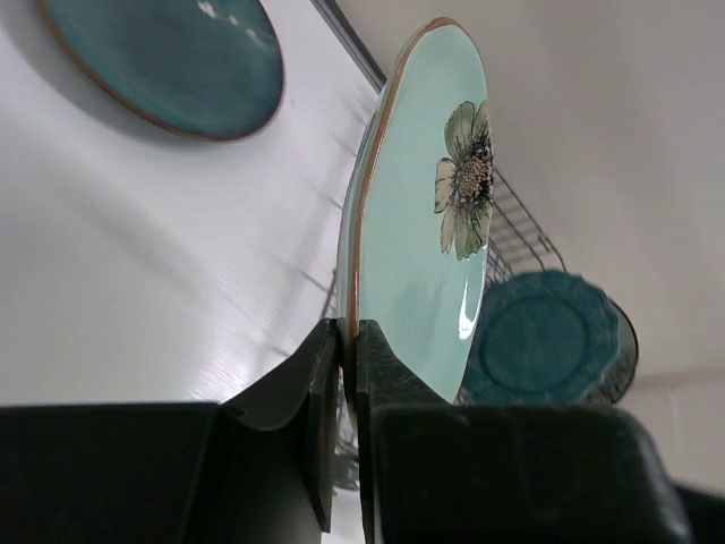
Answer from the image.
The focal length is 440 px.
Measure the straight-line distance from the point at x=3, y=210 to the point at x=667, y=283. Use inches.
I'd say 34.9 in.

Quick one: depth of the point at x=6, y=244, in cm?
The camera is 27.2 cm from the point at x=6, y=244.

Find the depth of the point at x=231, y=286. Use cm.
The camera is 38.2 cm from the point at x=231, y=286.

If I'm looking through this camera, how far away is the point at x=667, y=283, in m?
Roughly 0.752 m.

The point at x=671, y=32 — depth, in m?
0.494 m, roughly.

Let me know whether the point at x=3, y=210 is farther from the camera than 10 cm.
Yes

